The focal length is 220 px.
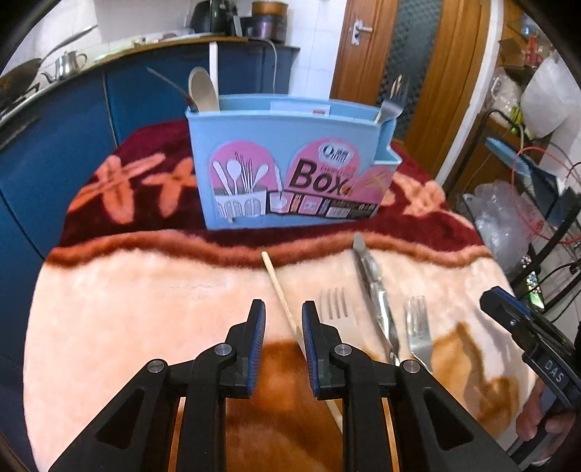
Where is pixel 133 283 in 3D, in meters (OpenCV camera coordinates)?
(-0.123, 0.029, 0.151)

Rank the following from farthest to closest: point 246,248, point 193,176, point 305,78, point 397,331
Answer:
1. point 305,78
2. point 193,176
3. point 246,248
4. point 397,331

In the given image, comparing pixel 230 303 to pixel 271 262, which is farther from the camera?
pixel 271 262

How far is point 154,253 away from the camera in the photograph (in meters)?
0.171

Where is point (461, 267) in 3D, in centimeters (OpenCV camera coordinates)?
(20.5, 2.2, 20.2)

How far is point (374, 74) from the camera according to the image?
93.9 cm

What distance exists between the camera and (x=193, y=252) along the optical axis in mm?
177

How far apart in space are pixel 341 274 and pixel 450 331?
120 mm

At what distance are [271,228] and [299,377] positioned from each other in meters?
0.130

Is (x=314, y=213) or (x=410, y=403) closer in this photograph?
(x=410, y=403)

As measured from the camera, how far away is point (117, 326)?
127mm

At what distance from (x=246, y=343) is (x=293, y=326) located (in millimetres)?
71

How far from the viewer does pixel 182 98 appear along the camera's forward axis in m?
0.602

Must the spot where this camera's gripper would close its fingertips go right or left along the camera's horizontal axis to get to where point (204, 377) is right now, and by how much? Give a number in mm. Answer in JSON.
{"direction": "left", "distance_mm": 26}

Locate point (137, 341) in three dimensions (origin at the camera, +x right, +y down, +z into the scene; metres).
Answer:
(-0.105, 0.066, 0.124)

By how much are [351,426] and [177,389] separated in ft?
0.190

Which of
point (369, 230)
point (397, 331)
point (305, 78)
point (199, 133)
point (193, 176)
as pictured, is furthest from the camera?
point (305, 78)

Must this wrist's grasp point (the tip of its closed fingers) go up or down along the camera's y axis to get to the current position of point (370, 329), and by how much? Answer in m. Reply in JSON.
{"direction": "down", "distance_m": 0.026}

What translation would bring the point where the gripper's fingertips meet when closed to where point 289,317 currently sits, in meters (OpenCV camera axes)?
(0.003, 0.014, 0.022)

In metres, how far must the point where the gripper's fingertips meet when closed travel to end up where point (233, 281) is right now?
0.053

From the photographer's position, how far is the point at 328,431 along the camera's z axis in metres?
0.104

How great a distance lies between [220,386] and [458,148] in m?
1.592

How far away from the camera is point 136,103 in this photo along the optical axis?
0.453m

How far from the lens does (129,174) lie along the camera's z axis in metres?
0.243

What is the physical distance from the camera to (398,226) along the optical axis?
0.229 m

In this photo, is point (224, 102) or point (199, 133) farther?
point (224, 102)

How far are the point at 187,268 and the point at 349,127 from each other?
0.165 m
